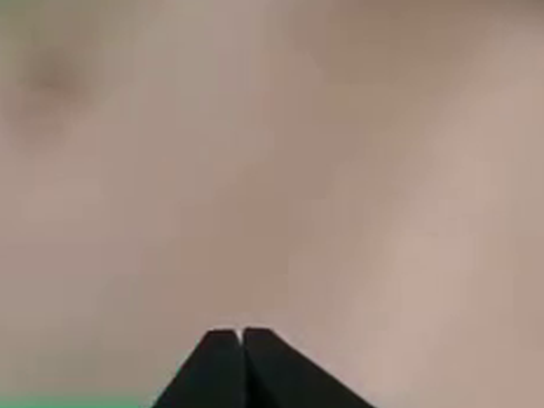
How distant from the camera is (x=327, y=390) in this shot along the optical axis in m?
0.087

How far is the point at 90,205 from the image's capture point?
29.5cm

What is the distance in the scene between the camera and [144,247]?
29.6 cm

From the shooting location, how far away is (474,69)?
0.360 metres

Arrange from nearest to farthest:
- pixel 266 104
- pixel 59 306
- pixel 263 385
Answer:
pixel 263 385, pixel 59 306, pixel 266 104

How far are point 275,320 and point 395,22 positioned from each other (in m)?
0.149

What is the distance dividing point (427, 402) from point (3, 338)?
16.5 centimetres

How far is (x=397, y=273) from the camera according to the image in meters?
0.318

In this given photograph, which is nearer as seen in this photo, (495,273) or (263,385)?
(263,385)

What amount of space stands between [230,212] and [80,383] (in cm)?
9.0

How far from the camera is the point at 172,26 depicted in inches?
12.98

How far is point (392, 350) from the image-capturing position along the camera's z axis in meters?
0.307

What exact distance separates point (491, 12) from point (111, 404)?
247 mm

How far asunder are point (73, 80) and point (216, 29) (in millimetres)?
67

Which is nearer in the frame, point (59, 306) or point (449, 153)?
point (59, 306)

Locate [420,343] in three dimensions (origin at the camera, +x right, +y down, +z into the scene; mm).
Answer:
(58, 56, 311)

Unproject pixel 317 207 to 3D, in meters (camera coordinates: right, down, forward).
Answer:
(0.018, 0.002, 0.319)

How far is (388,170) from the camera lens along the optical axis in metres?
0.332

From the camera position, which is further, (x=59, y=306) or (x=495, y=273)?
(x=495, y=273)

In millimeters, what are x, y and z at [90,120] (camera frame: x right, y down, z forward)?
(-75, -34, 307)

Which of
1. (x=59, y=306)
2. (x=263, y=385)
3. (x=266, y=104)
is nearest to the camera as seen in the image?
(x=263, y=385)

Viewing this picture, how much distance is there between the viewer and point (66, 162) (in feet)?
0.980

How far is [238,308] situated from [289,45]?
0.119 metres
